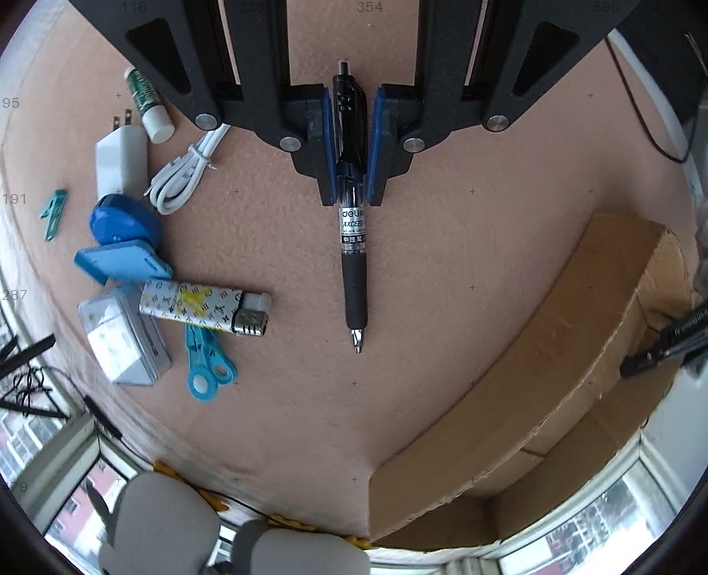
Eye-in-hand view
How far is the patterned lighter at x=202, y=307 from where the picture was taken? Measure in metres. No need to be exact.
0.12
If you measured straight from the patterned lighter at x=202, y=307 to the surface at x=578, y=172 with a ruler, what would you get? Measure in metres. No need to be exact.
0.23
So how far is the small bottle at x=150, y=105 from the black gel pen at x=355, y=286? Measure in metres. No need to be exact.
0.16
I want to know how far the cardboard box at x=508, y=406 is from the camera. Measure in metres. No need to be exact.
0.10
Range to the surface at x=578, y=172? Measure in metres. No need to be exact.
0.11
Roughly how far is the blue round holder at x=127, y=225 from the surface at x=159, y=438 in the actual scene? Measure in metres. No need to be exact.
0.23
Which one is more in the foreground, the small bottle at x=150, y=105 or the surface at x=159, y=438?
small bottle at x=150, y=105
